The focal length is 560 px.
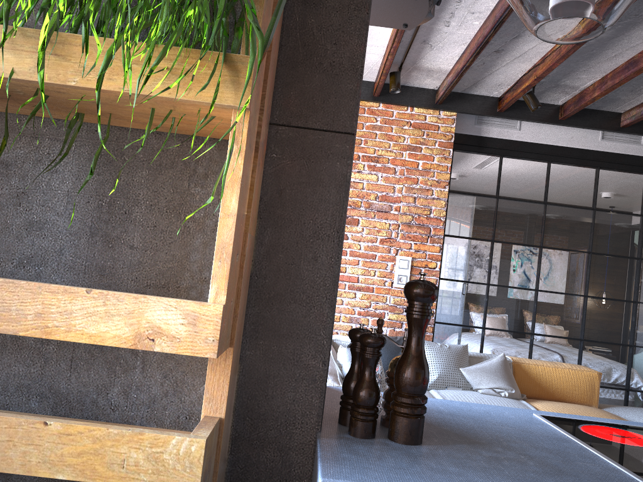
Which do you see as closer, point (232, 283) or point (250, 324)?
point (232, 283)

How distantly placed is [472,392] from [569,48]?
228cm

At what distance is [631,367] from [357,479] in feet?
15.9

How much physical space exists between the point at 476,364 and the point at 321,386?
133 inches

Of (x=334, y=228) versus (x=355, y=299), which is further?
(x=355, y=299)

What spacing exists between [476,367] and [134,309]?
3580 millimetres

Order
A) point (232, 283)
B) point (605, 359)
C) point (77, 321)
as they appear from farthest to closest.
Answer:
1. point (605, 359)
2. point (232, 283)
3. point (77, 321)

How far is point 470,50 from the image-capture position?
3.61 m

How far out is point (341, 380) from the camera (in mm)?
2704

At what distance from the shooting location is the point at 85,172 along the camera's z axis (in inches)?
36.7

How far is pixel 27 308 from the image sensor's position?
0.71 metres

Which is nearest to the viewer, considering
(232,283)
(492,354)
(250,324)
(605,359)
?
(232,283)

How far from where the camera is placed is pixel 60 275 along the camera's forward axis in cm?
92

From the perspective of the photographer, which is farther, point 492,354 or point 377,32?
point 492,354

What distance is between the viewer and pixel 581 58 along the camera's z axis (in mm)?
3693

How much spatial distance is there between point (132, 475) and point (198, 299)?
0.30 m

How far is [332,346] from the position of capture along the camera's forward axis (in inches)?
156

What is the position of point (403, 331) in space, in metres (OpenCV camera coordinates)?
(0.67, 0.71, 4.53)

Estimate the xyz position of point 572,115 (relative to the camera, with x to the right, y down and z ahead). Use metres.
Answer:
(2.08, -1.06, 4.60)

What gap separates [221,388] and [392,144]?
400 centimetres

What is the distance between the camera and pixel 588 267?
4789 millimetres

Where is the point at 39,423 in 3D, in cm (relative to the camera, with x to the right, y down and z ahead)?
(-36, 23, 70)

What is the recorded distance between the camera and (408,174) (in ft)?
15.1
